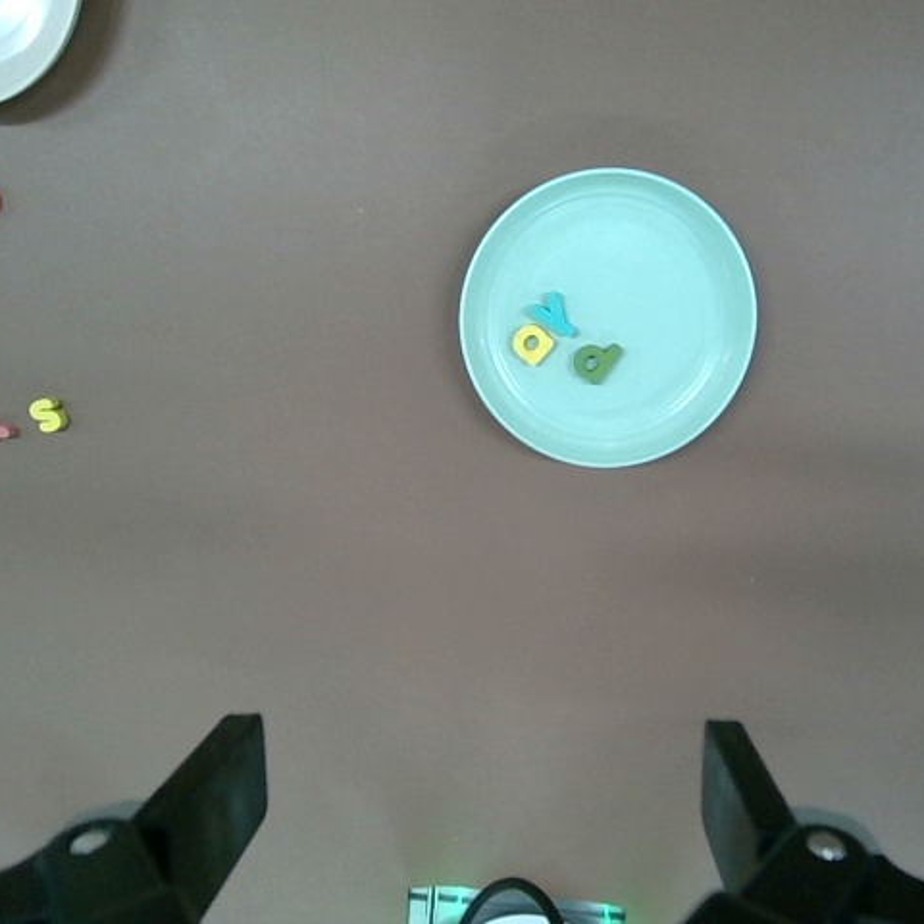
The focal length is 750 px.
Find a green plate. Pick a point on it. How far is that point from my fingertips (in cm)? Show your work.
Where the fingertips would meet: pixel (491, 736), depth ≈ 16.4 cm
Green plate: pixel (672, 253), depth ≈ 50.2 cm
Ahead = object depth - fingertip depth = 50.2 - 16.4 = 33.8 cm
Right of the fingertips ≈ 10.0 cm
Down from the fingertips ≈ -20.3 cm
Straight-line distance = √(ahead² + right² + down²) = √(33.8² + 10.0² + (-20.3)²) = 40.7 cm
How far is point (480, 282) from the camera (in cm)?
50.1
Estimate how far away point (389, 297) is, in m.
0.524
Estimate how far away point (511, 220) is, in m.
0.486
